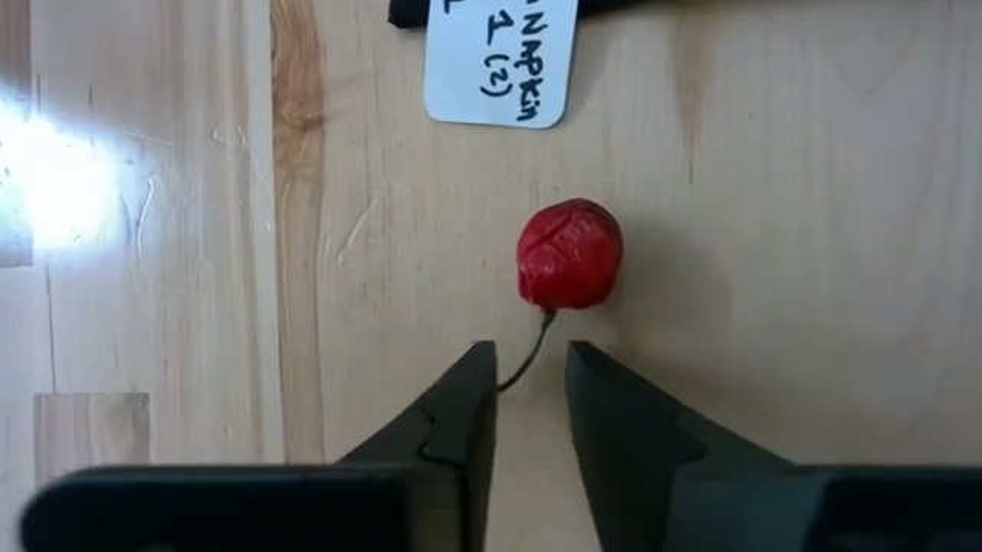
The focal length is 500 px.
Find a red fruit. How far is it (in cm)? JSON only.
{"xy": [571, 243], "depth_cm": 9.8}
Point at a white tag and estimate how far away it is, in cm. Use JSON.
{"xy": [499, 40], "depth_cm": 11.8}
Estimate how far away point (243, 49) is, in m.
0.14
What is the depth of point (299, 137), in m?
0.13
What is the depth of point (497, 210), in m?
0.12
